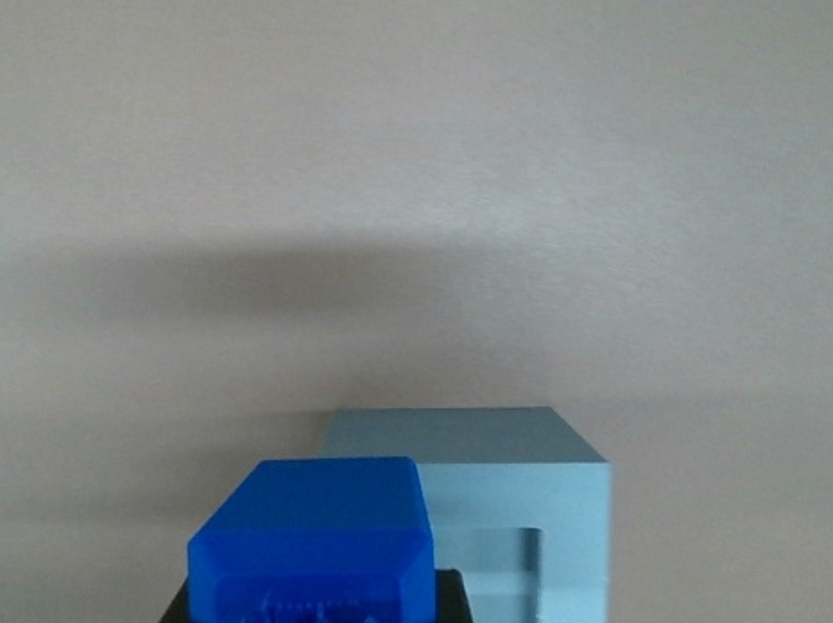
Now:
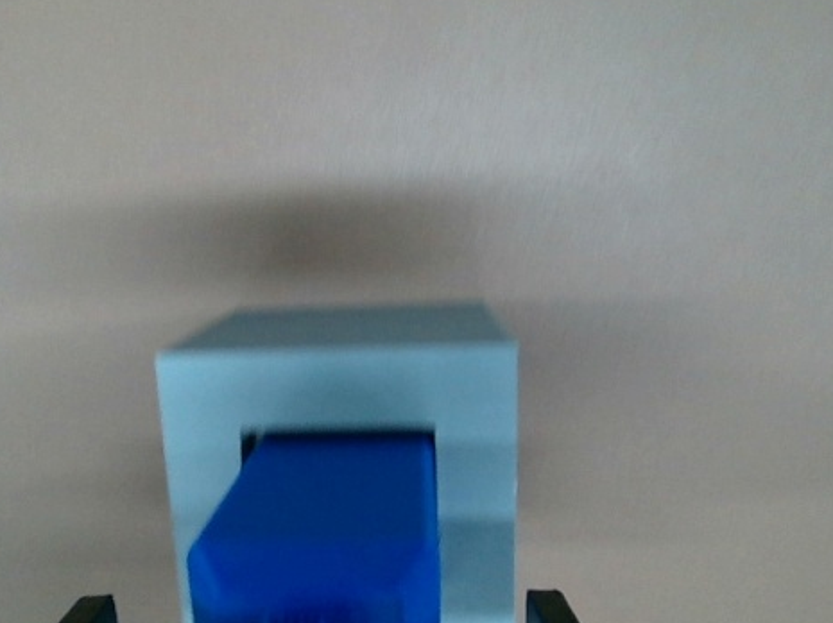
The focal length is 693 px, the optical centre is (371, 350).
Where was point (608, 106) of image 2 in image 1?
[660, 244]
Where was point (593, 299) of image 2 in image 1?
[643, 404]
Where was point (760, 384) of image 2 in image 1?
[783, 482]
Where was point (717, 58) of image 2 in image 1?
[751, 209]
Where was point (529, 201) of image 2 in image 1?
[592, 319]
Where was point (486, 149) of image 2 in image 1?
[557, 274]
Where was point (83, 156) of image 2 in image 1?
[210, 261]
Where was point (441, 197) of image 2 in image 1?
[518, 312]
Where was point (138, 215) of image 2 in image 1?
[254, 314]
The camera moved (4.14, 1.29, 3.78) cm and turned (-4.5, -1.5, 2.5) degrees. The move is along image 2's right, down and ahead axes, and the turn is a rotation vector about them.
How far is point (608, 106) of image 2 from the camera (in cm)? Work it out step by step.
Match in image 1: (660, 244)
Lens distortion: small
Corrected for the turn = (660, 244) rotated by (4.5, 1.5, -2.5) degrees = (680, 173)
Parallax in x = 680 - 608 = 72 px
Pixels from centre = 680 - 371 = 309 px
Depth = (focal length · move right - pixels from centre · move ahead) / parallax = (693 · 4.14 - 309 · 3.78) / 72 = (2869.02 - 1168.02) / 72 = 1701 / 72 = 23.6 cm
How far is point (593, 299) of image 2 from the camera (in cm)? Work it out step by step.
Match in image 1: (643, 404)
Lens distortion: small
Corrected for the turn = (643, 404) rotated by (4.5, 1.5, -2.5) degrees = (664, 337)
Parallax in x = 664 - 593 = 71 px
Pixels from centre = 664 - 371 = 293 px
Depth = (focal length · move right - pixels from centre · move ahead) / parallax = (693 · 4.14 - 293 · 3.78) / 71 = (2869.02 - 1107.54) / 71 = 1761.48 / 71 = 24.8 cm
